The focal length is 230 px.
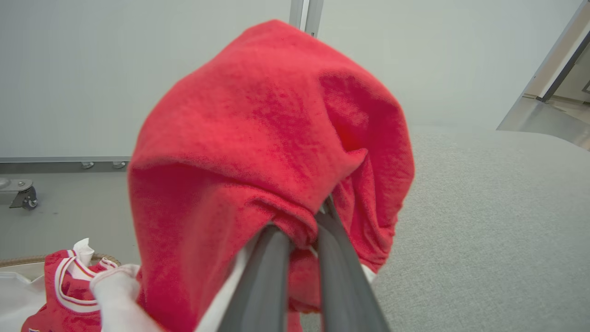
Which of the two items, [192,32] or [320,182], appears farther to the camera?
[192,32]

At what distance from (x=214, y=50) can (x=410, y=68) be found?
0.613 m

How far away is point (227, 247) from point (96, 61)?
2.411ft

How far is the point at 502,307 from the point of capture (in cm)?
21.2

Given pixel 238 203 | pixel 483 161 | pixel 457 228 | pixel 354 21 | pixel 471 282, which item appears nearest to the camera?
pixel 238 203

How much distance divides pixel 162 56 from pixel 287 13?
344 mm

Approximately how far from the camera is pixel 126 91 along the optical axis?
0.607 m

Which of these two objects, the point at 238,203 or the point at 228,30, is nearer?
the point at 238,203

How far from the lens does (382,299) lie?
210 millimetres

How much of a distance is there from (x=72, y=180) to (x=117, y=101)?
0.334 metres

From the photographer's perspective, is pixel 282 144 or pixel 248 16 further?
pixel 248 16

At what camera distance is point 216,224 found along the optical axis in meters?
0.077

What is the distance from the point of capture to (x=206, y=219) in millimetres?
80

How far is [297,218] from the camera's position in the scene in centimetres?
7.8

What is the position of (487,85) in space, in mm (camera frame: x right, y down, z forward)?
(740, -306, 843)

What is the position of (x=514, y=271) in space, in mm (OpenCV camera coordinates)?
(249, 121, 244)

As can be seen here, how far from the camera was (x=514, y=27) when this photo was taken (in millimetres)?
720

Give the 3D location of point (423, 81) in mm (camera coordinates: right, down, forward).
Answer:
(451, -292, 781)

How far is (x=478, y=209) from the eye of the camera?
0.317 meters

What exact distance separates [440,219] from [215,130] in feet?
1.044

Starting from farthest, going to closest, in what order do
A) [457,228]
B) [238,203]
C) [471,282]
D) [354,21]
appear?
[354,21], [457,228], [471,282], [238,203]

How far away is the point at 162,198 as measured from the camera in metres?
0.087

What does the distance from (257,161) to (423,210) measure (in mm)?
301
